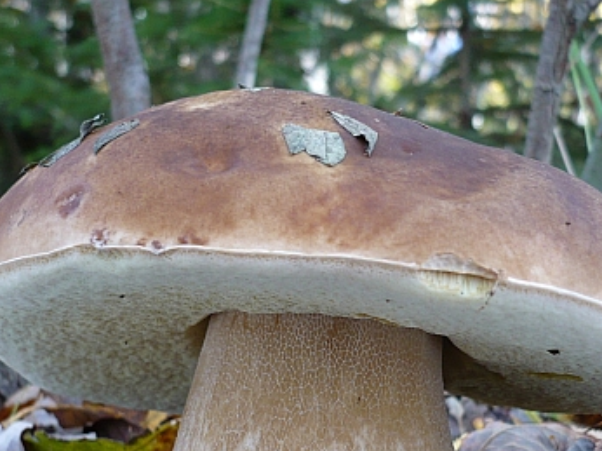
Query: Relative to the camera, is the leaf fragment on cap at <75, 141> farther off than point <481, 223>?
Result: Yep
Query: I want to know how far point <503, 228> is from the camera. Answer in millimetres. No need to be exact.
Result: 204
Query: Camera-to-point <235, 169> range in millimetres? No need to be exact.
Result: 207
